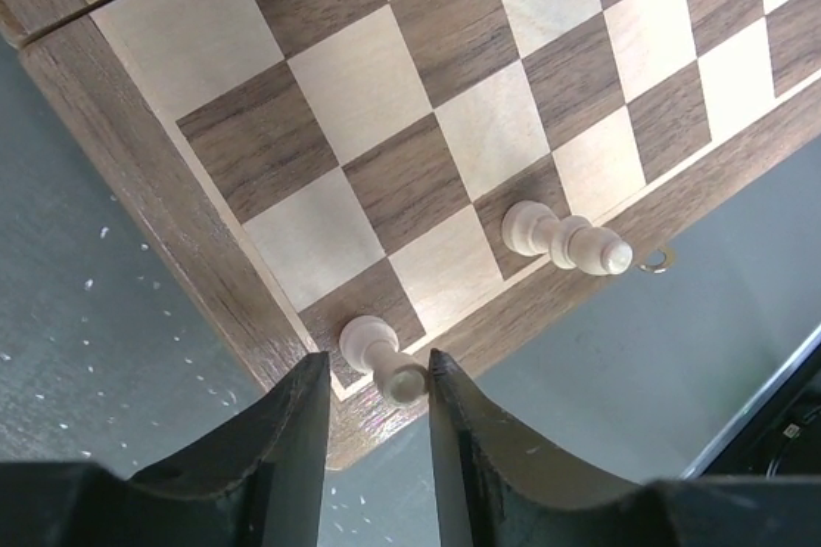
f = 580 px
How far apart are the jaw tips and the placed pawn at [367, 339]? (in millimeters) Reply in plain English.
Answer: Right now, the placed pawn at [367, 339] is 17 millimetres from the gripper tips.
